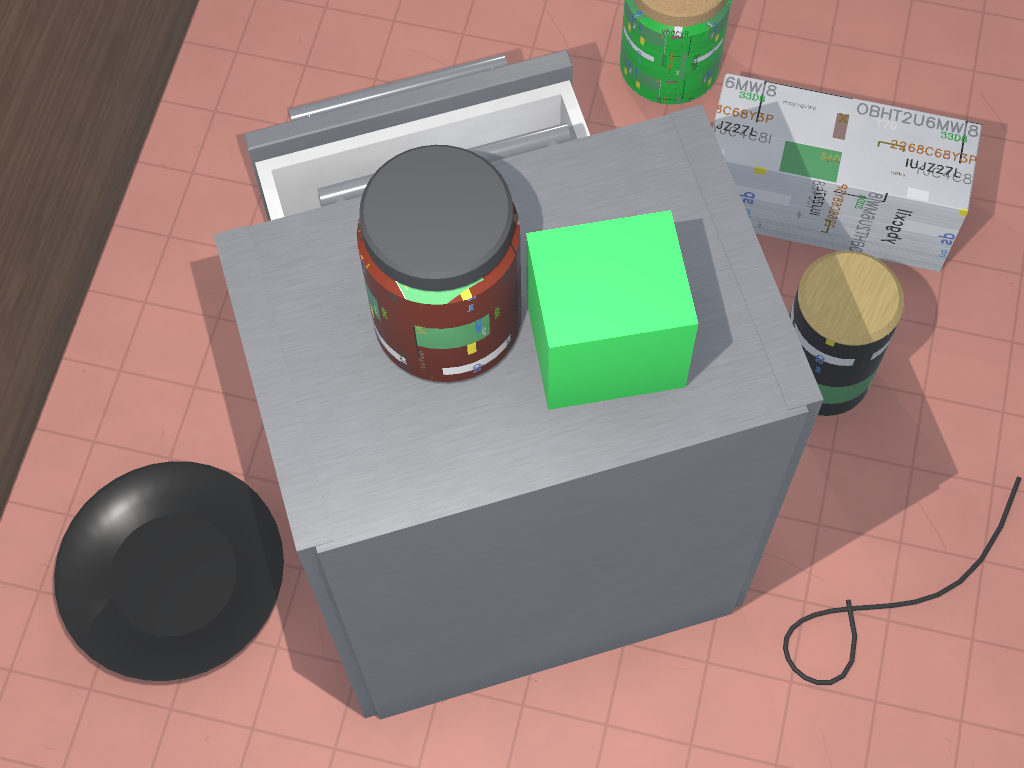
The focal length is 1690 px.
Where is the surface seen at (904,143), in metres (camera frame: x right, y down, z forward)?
(0.264, -0.162, 1.137)

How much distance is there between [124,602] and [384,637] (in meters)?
0.263

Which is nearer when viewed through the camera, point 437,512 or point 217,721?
point 437,512

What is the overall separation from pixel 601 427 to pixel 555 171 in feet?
0.457

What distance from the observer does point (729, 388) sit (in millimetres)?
794

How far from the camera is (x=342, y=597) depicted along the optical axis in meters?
0.831

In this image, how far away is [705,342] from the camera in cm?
80.4

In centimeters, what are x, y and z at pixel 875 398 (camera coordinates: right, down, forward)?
(24.9, 1.0, 115.7)

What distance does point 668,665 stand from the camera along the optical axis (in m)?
1.084

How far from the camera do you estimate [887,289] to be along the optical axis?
105.5 cm

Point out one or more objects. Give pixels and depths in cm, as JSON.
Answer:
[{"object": "block", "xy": [610, 309], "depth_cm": 73.5}, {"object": "plate", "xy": [169, 571], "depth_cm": 110.9}]

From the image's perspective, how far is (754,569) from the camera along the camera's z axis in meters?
1.028

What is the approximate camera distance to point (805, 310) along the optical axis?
41.41 inches

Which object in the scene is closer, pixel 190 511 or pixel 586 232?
pixel 586 232

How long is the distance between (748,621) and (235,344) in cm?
39.9

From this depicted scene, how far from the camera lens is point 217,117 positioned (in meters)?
1.255

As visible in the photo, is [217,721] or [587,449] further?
[217,721]

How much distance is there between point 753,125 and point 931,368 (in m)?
0.208
